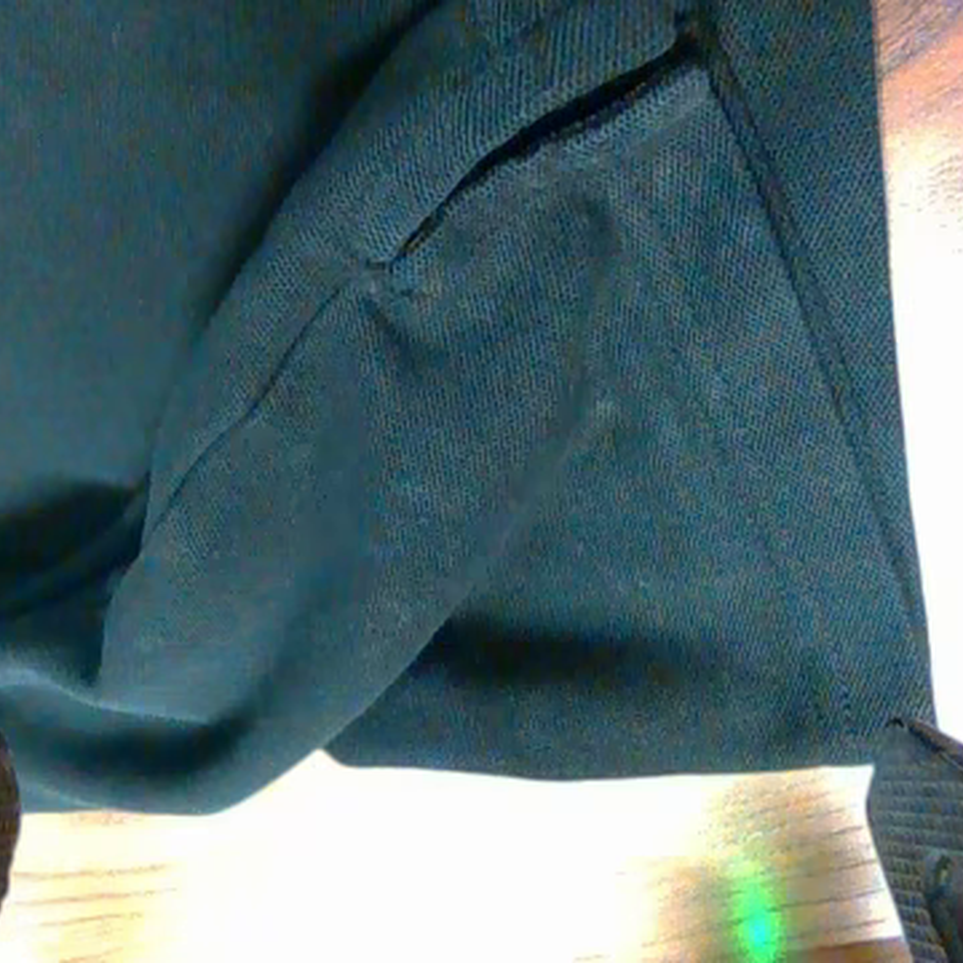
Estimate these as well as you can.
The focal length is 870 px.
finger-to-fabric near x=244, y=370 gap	8 centimetres
